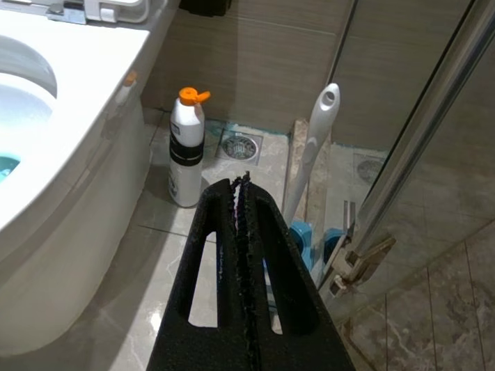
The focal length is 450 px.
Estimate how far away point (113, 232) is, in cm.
84.3
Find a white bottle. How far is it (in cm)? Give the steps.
Position in the image: (186, 120)
Edge pixels: (169, 145), (203, 148)
Size in the image = sqrt((203 - 169)^2 + (148 - 145)^2) = 34 px
Real size ≈ 6.3 cm
Depth = focal length * real size / size in the image = 450 * 6.3 / 34 = 83.4 cm
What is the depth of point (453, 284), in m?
0.846
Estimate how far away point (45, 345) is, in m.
0.758
